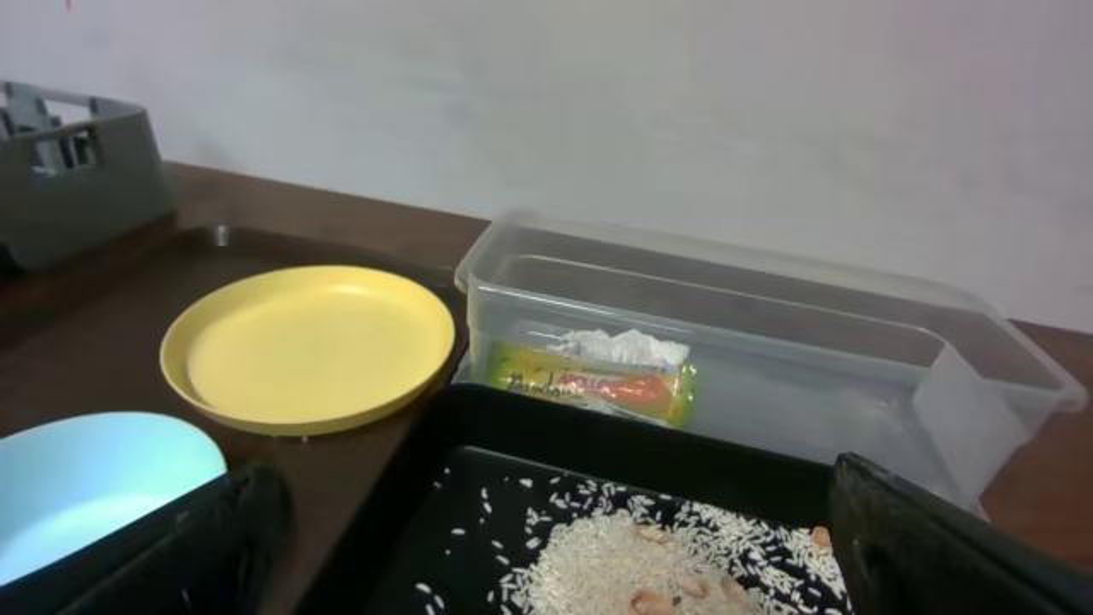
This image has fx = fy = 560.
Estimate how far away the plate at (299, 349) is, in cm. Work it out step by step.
Real size: about 18.3 cm
Edge pixels: (161, 351), (453, 351)
Size in pixels = 453 - 161 = 292 px
Depth = focal length * real size / size in pixels = 560 * 18.3 / 292 = 35.1 cm
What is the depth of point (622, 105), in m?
0.547
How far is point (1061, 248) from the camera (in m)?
0.521
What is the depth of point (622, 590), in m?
0.256
